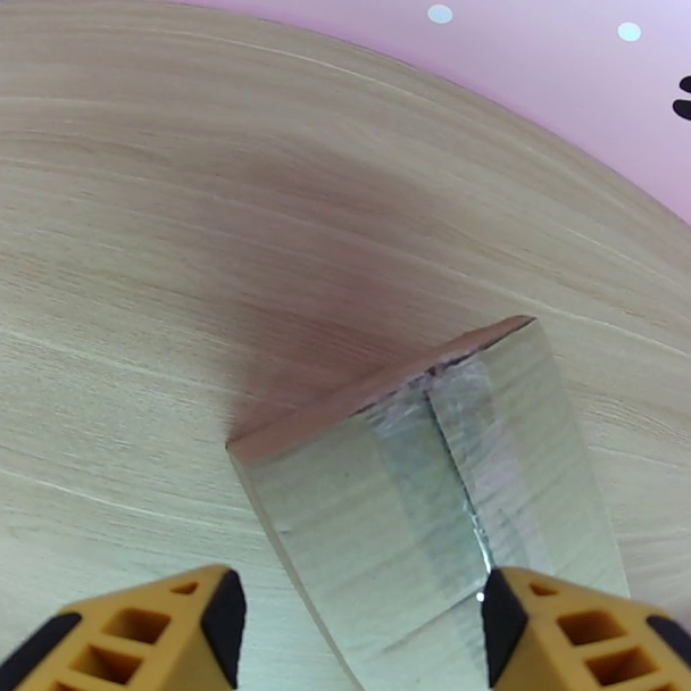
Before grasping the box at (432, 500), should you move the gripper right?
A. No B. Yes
B
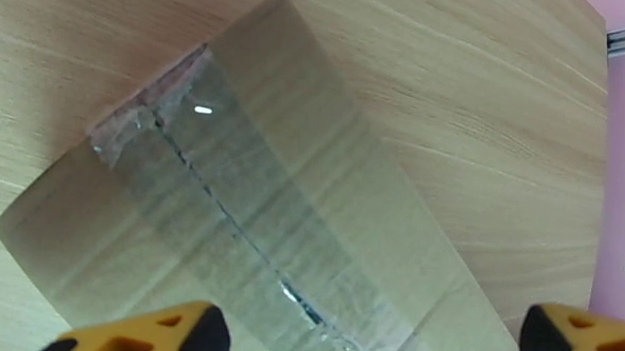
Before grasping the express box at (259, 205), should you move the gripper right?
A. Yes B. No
B
